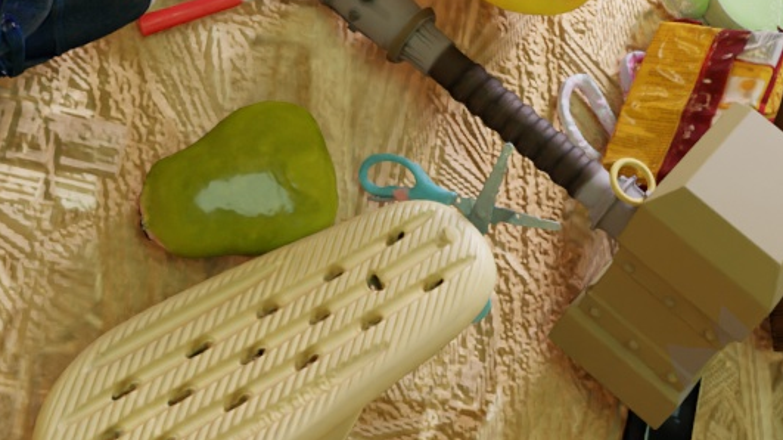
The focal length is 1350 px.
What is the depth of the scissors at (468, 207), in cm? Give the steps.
Opposite edges: (358, 168), (560, 226)
True size across the view ~ 12.1 cm
Apparent size = sqrt((560 - 358)**2 + (226 - 168)**2) = 210 px
Depth = focal length * true size / apparent size = 1350 * 12.1 / 210 = 77.8 cm
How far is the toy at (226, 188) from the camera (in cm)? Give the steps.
Opposite edges: (139, 197), (338, 197)
True size across the view ~ 11.0 cm
Apparent size = 338 - 139 = 199 px
Depth = focal length * true size / apparent size = 1350 * 11.0 / 199 = 74.6 cm
